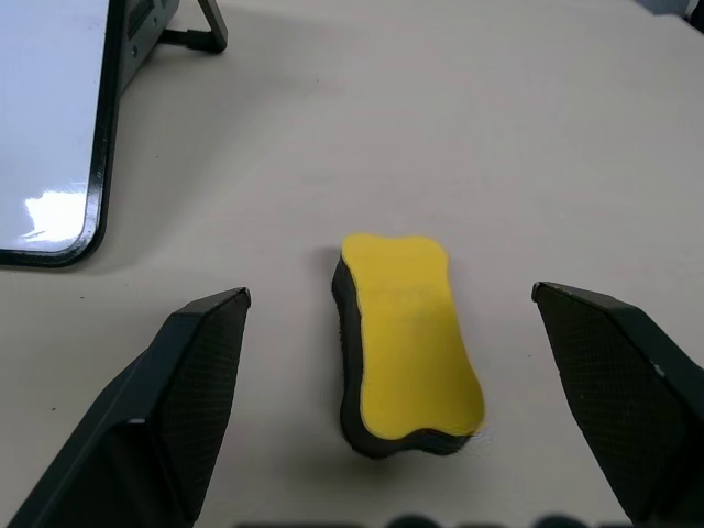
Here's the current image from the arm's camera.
the yellow eraser near [411, 396] how wide
[A] 11.7cm [B] 6.5cm [C] 3.6cm

C

Give me the range from the camera to the yellow eraser near [411, 396].
[A] 16.9cm [B] 11.5cm [C] 24.7cm

B

